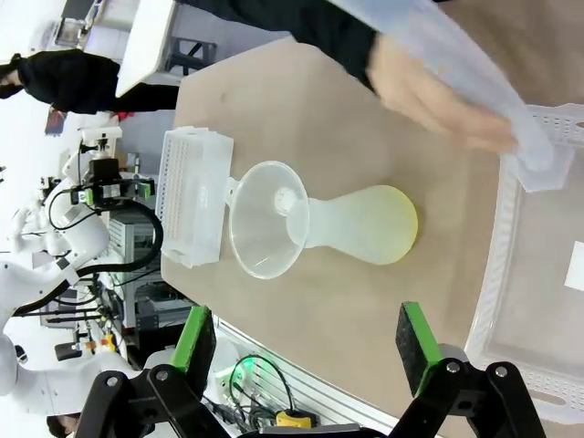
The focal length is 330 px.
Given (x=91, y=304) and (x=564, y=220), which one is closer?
(x=564, y=220)

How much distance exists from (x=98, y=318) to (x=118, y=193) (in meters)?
1.841

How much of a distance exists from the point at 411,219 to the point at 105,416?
38.0 cm

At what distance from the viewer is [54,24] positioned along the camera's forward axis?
106.57 inches

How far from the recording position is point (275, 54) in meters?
0.593

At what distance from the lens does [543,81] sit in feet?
0.924

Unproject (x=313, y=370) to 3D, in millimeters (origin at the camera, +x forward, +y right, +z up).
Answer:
(516, 32, -247)

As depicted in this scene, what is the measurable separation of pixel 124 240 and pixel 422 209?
163.0 cm

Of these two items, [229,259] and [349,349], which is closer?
[349,349]

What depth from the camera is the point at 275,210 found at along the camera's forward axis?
31.7 cm

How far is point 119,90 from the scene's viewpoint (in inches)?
52.77

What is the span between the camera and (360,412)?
606mm

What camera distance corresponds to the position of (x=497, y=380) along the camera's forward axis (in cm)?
7.8

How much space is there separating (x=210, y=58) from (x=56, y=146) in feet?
7.732

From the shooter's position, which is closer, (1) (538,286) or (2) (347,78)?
(1) (538,286)

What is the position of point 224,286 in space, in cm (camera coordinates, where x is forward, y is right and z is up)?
(69.0, -15.1, -13.4)

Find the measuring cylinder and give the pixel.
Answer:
(446, 55)

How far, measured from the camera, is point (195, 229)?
0.646 m
